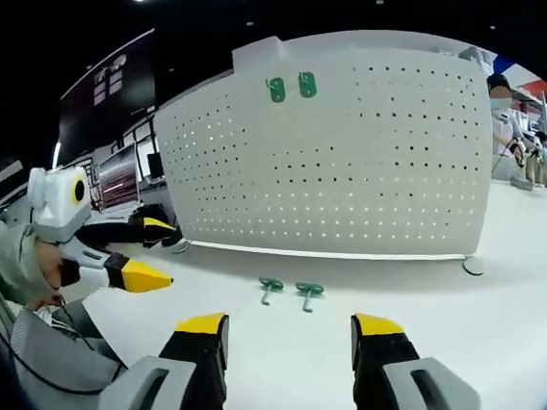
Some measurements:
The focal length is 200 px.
the white perforated mounting plate at (x=351, y=167)-the spot at (x=297, y=252) closer to camera: The white perforated mounting plate at (x=351, y=167)
d(the spot at (x=328, y=241), the spot at (x=294, y=63)): 323mm
the spot at (x=328, y=241) z distance from camera: 367mm
